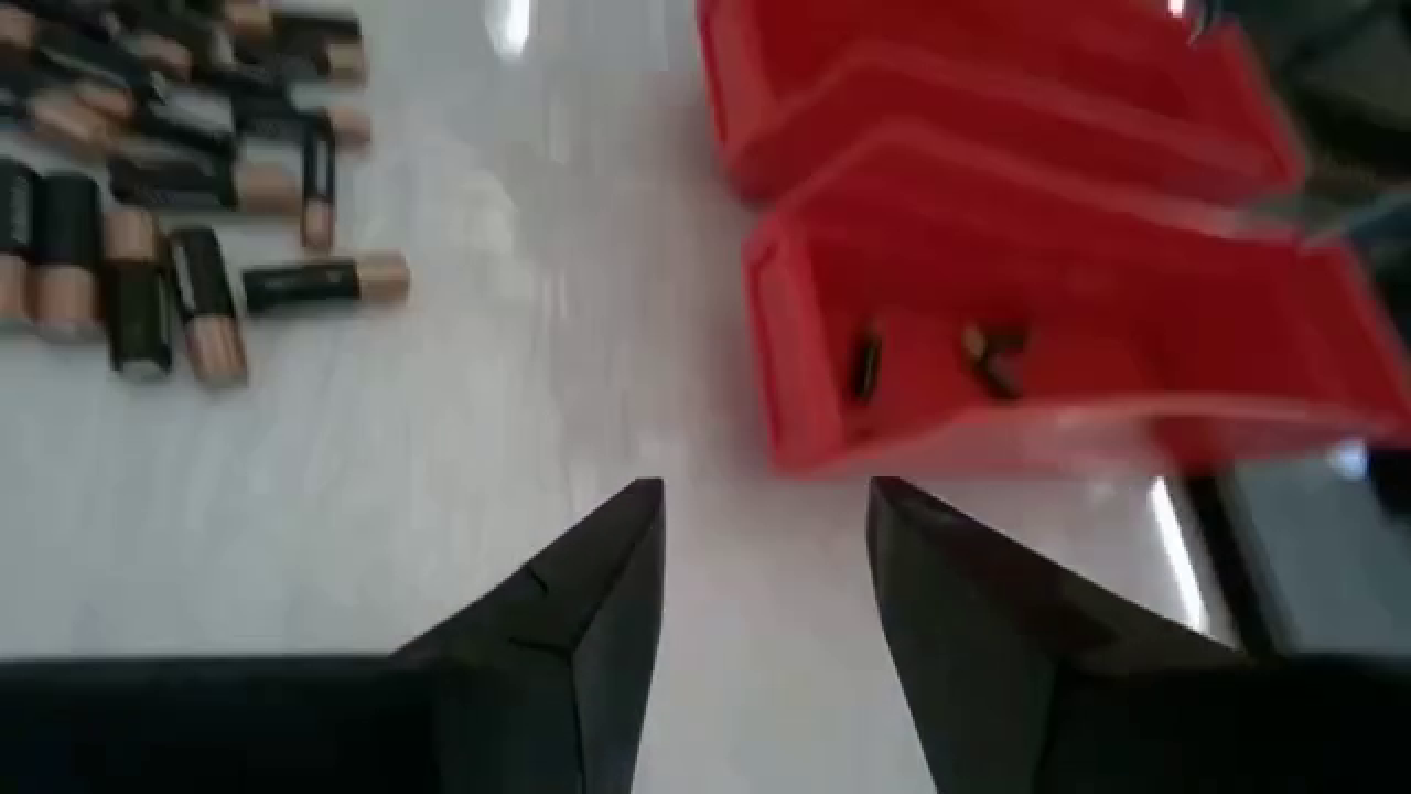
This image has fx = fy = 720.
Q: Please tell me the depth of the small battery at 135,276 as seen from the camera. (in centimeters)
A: Approx. 20.2 centimeters
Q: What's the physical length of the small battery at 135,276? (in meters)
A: Approx. 0.051 meters
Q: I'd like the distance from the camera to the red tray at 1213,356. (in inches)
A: Approx. 15.0 inches
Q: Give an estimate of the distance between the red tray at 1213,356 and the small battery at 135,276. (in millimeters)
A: Approx. 473 millimeters
